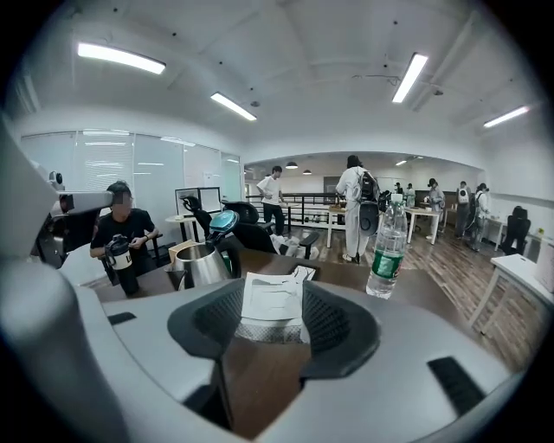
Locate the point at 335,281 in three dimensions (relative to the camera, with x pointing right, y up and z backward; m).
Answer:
(0.227, -0.240, -0.445)

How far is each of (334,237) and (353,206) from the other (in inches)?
59.57

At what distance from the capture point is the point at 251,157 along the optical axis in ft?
13.572

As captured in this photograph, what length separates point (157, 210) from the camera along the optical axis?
2070mm

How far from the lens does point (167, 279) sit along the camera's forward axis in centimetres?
43.0

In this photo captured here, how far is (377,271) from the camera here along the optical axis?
309 mm

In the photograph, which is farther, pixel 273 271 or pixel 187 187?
pixel 187 187

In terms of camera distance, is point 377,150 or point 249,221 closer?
point 249,221

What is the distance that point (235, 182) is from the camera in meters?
4.000

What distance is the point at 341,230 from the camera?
3548mm

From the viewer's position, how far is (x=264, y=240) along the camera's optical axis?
76.5cm

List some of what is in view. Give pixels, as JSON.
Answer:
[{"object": "white paper tea bag", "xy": [273, 298]}]

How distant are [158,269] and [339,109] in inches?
177.25

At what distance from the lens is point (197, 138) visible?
2.655m

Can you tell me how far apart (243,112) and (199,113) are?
137.9 cm

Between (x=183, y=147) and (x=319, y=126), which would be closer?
(x=183, y=147)

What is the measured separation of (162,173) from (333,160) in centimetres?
537.9

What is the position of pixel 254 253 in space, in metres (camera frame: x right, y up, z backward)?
(-0.123, -0.194, -0.721)
